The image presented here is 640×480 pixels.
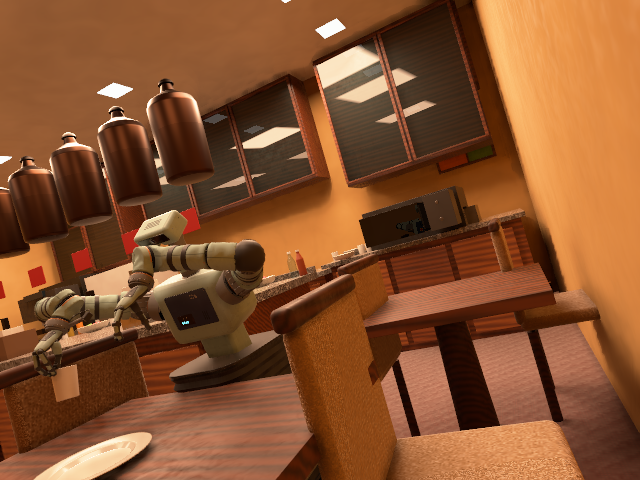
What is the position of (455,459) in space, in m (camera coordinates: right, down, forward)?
(0.329, 0.533, 1.058)

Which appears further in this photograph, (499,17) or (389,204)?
(389,204)

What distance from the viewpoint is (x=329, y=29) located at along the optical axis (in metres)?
4.424

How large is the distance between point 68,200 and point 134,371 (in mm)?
2540

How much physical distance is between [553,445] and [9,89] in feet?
15.656

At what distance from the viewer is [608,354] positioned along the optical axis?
6.742 feet

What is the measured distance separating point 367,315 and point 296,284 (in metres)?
1.496

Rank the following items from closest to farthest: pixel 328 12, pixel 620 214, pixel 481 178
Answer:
1. pixel 620 214
2. pixel 328 12
3. pixel 481 178

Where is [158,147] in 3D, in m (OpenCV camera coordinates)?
(-1.193, -0.683, 3.221)

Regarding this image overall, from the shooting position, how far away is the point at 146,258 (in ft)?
3.821

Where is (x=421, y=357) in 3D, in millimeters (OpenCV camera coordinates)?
(857, 992, 3680)

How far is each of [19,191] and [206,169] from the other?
6.304 feet

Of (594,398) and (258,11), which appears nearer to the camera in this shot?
(594,398)

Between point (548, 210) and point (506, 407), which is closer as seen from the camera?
point (506, 407)

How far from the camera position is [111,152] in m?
3.376

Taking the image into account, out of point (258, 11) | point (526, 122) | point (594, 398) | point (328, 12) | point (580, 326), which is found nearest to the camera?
point (594, 398)

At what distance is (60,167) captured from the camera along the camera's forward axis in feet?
11.861

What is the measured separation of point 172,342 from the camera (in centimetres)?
266.2

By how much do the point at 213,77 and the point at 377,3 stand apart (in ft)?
6.174

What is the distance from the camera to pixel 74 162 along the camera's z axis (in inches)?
142.83

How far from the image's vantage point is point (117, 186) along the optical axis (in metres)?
3.388

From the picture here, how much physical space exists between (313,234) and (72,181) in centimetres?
288.9

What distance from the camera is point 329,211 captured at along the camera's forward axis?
557.3 cm
